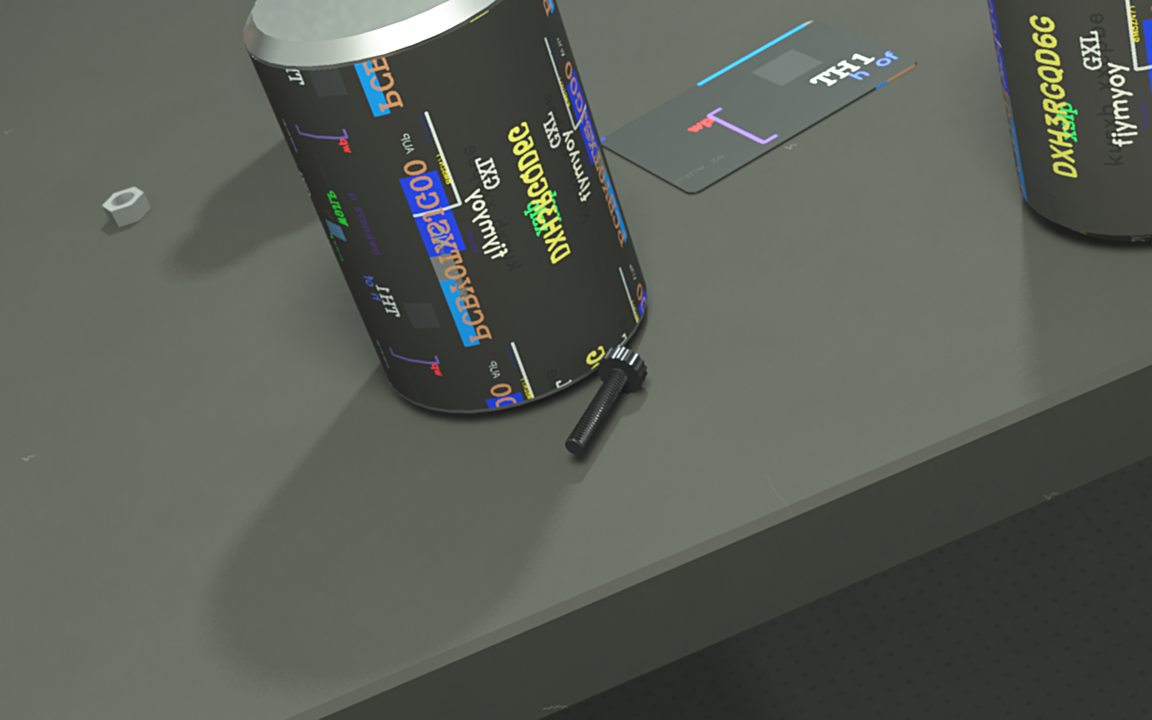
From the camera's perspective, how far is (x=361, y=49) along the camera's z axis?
0.417 meters

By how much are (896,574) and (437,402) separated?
132.7 cm

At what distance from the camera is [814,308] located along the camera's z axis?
0.477 m

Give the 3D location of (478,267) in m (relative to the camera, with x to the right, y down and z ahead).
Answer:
(-0.023, -0.022, 0.448)

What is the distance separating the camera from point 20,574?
1.580ft

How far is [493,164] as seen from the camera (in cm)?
43.6

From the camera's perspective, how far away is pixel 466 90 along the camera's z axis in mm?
425

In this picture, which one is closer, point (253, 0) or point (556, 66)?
point (556, 66)

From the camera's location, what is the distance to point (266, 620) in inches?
17.26

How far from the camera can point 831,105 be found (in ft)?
1.823

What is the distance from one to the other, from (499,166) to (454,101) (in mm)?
21

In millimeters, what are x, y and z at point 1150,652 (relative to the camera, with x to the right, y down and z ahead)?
(489, 249, 1588)

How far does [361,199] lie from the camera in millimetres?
442

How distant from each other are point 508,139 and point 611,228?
0.154 feet

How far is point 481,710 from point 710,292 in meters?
0.135

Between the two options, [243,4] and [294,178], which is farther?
[243,4]

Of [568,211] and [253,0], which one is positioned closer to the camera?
[568,211]
